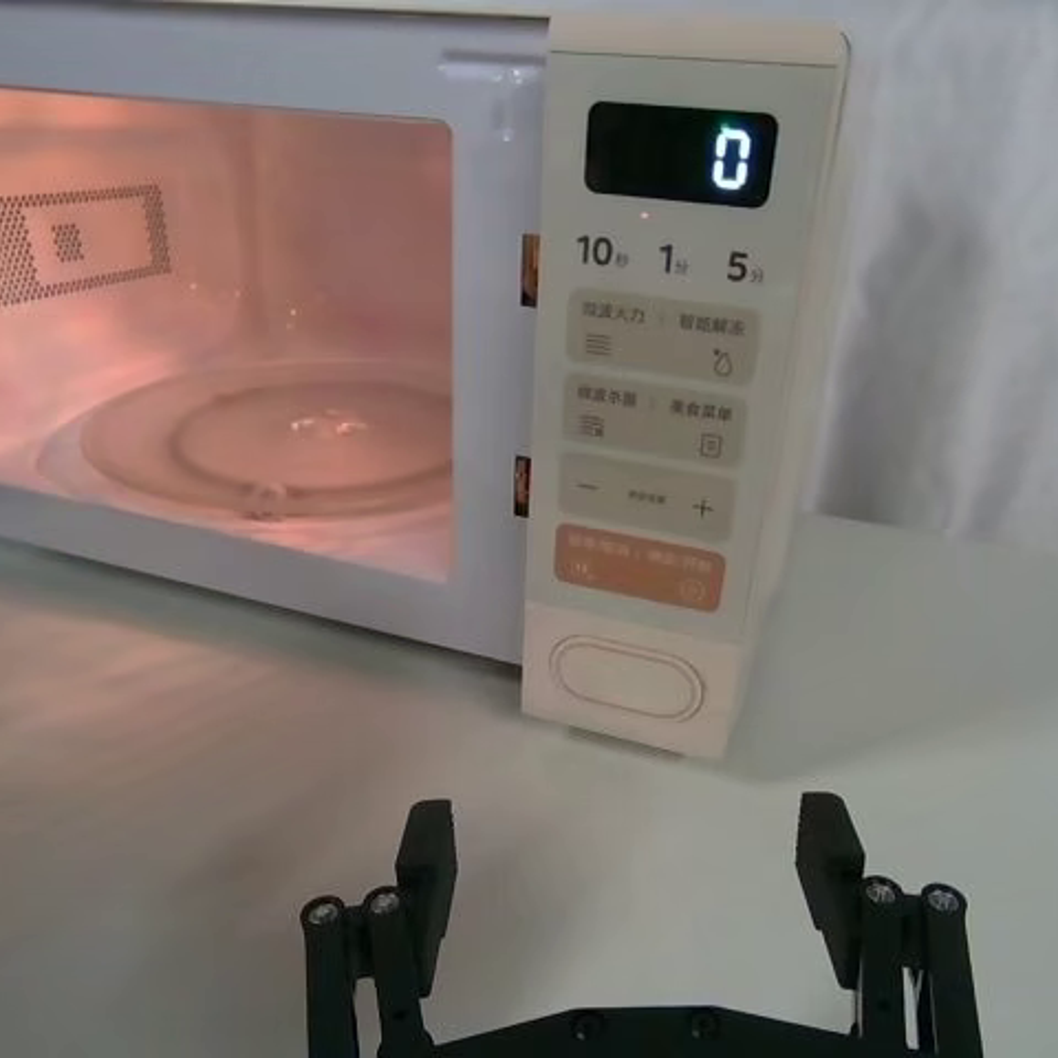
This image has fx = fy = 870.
How long is the button located at 609,673, measured along its longest visible side?
56 millimeters
For this image, determine the depth of the button located at 609,673.
316 millimeters
